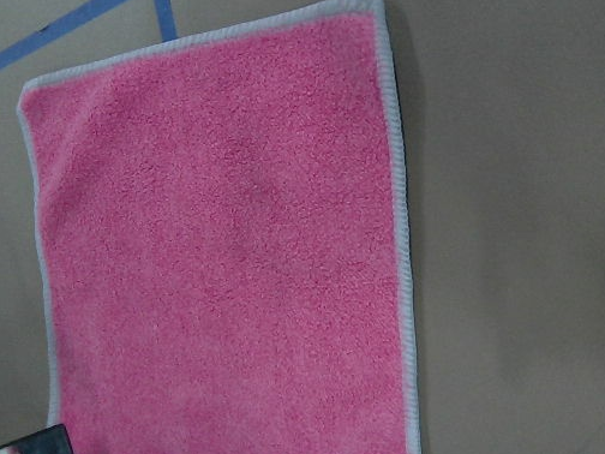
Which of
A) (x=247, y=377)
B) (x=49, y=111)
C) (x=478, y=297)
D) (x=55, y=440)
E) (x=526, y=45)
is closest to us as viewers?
(x=526, y=45)

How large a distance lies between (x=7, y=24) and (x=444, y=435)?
34.2 cm

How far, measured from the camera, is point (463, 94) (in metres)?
0.21

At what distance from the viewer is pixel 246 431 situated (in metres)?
0.28

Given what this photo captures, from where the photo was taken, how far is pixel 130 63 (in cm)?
29.1

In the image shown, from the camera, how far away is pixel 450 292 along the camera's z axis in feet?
0.72

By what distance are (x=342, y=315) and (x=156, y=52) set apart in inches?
6.35

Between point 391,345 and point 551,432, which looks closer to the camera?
point 551,432

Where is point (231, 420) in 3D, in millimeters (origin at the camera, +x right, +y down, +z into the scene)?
(-36, 99, 286)

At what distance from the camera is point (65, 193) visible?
328 mm

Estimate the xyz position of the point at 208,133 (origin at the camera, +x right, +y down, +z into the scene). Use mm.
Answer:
(-46, -45, 271)

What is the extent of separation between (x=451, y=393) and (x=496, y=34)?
14.1 cm

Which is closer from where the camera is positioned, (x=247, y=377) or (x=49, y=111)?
(x=247, y=377)

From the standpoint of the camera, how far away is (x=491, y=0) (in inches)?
7.79

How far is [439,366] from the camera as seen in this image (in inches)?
8.89

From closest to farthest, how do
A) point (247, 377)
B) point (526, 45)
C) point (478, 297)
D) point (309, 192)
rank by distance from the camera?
point (526, 45) → point (478, 297) → point (309, 192) → point (247, 377)

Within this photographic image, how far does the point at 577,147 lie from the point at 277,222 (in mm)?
128

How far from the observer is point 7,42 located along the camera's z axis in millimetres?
349

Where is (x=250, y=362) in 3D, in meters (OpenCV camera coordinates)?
(-0.025, 0.066, 0.274)

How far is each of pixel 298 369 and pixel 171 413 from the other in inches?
3.68

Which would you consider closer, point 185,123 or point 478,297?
point 478,297

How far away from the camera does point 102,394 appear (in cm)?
33.9

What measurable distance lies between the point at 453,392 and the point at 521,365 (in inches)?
1.21
